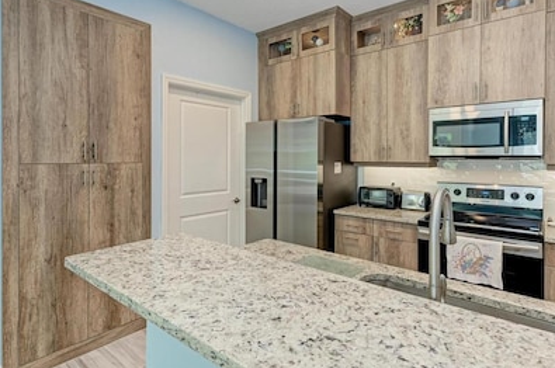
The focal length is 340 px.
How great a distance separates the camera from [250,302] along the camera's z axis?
32.9 inches

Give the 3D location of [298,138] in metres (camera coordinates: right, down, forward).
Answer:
(0.21, -0.46, 3.28)

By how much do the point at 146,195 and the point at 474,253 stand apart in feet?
8.34

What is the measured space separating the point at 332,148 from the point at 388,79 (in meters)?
0.85

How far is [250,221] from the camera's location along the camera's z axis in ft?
12.2

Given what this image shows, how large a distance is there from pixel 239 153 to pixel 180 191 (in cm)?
82

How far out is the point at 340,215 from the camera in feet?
10.7

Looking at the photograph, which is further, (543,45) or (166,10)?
(166,10)

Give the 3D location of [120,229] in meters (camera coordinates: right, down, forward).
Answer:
(-1.19, 0.33, 2.69)

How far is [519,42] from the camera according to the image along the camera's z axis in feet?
7.85

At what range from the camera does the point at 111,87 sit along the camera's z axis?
8.42ft

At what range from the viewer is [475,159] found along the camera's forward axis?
285cm

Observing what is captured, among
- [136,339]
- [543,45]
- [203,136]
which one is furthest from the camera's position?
[203,136]

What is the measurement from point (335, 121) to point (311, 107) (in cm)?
31

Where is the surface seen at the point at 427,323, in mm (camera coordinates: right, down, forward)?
(313, 285, 724)

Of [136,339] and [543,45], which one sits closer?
[543,45]

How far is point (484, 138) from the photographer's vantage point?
2584 mm

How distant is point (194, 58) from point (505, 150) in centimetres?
272

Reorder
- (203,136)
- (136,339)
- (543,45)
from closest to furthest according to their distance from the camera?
(543,45)
(136,339)
(203,136)

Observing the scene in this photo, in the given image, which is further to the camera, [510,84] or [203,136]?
[203,136]

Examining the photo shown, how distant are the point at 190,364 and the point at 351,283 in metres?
0.54

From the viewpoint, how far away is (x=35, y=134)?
223 cm

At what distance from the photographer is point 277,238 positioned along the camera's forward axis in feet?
11.5
